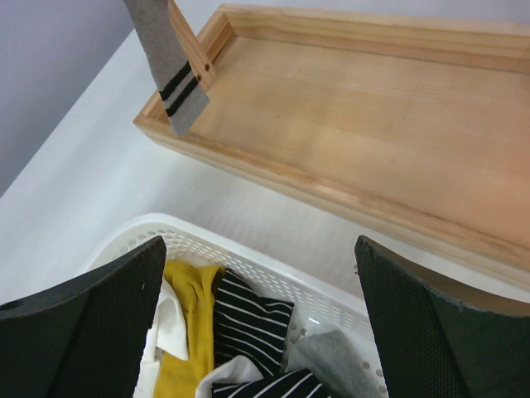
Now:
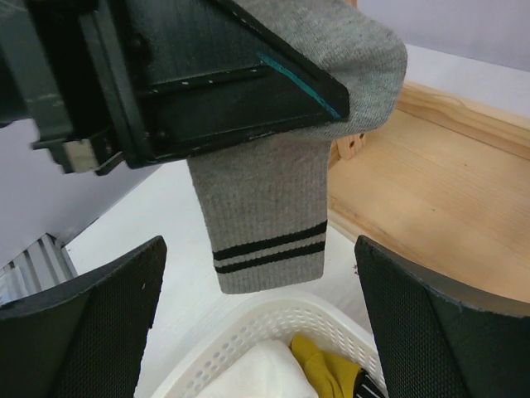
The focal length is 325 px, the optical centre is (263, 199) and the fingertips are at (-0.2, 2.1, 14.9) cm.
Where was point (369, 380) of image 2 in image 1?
[230, 274]
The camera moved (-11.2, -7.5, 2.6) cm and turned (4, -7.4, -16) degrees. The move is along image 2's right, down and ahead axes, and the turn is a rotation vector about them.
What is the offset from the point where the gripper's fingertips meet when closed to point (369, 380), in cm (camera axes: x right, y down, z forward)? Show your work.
Match in image 1: (230, 274)
Lens distortion: small
Without the rotation = (230, 274) rotated by (-4, 7.4, 16) degrees = (249, 291)
Disparity in x = 249 - 369 = -120 px
Pixels from centre = 249 - 263 = -14 px
Depth = (focal length * move right - pixels from centre * move ahead) / disparity = (325 * (-11.2) - (-14) * 2.6) / (-120) = (-3640 - (-36.4)) / (-120) = -3603.6 / (-120) = 30.0 cm
Right of the camera = (x - centre x) * depth / focal length = (369 - 263) * 30.0 / 325 = 9.8 cm
Down from the camera = (y - centre y) * depth / focal length = (380 - 199) * 30.0 / 325 = 16.7 cm
From the fingertips = (right, down, depth) - fingertips = (9.8, 16.7, 30.0) - (-0.2, 2.1, 14.9) = (10.0, 14.6, 15.1) cm
Between the fingers? no
